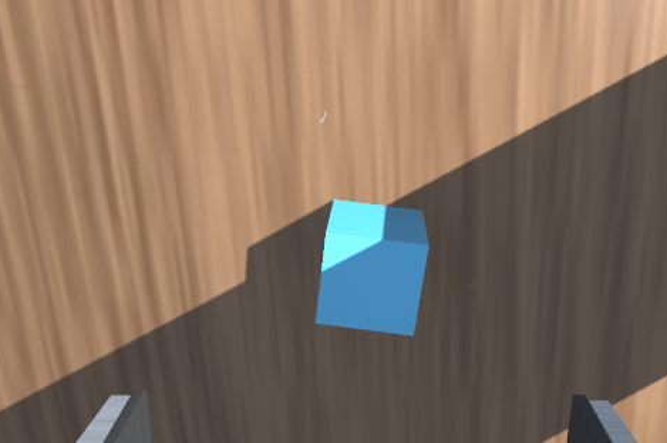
Q1. Where do I need to move, side to side and up and down, to be pointing at the surface at <191, 110>?
1) left: 5 centimetres, up: 3 centimetres
2) right: 5 centimetres, up: 3 centimetres
3) left: 5 centimetres, down: 3 centimetres
4) right: 5 centimetres, down: 3 centimetres
A1. 1

Q2. Should the TCP slide left or right to align with the surface at <612, 244>?
1) right
2) left
A2. 1

Q3. Give the depth of the block at <373, 267> relative to the camera.
1) 68 centimetres
2) 32 centimetres
3) 15 centimetres
A3. 3

Q4. Guess how far the surface at <612, 244> is from the lens.
1) 8 centimetres
2) 26 centimetres
3) 17 centimetres
4) 12 centimetres
A4. 3

Q5. how far in front of the tool tip is the surface at <191, 110>, along the approach
1) 4 centimetres
2) 2 centimetres
3) 10 centimetres
A5. 3

